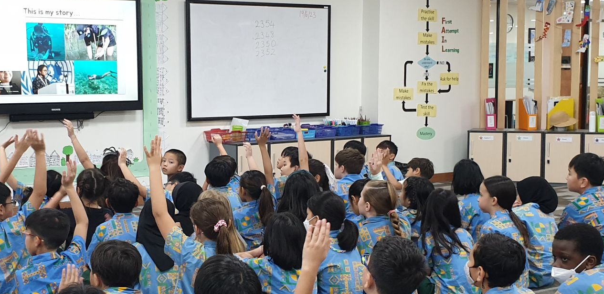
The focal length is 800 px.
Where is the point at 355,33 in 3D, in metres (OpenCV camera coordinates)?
(0.59, -1.27, 9.09)

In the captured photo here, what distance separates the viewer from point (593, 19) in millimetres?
9471

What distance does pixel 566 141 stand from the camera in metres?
9.34

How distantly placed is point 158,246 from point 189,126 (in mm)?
4248

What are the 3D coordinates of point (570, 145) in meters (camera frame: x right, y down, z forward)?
(2.97, -0.02, 9.33)

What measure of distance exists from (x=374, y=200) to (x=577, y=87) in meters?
6.39

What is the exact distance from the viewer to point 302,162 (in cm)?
537

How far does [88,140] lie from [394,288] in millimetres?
5375

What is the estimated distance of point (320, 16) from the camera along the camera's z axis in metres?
8.66

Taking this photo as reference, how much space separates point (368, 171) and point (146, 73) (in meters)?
2.52

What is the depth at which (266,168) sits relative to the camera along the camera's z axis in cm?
530

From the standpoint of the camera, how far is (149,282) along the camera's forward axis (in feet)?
12.5

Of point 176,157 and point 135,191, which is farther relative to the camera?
point 176,157

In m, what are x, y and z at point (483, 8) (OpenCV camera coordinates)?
(2.13, -1.64, 9.86)

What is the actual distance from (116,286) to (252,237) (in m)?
1.79

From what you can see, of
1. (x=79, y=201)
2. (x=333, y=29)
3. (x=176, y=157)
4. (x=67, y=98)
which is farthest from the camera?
(x=333, y=29)

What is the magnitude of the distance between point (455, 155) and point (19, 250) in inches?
276

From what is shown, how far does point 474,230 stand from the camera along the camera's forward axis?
484 centimetres

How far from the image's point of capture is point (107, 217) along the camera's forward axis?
4247 mm

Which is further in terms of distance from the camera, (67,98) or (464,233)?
(67,98)

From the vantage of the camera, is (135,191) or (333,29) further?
(333,29)

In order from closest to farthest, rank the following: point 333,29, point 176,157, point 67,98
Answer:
1. point 176,157
2. point 67,98
3. point 333,29

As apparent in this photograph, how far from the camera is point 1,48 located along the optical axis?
21.6 ft
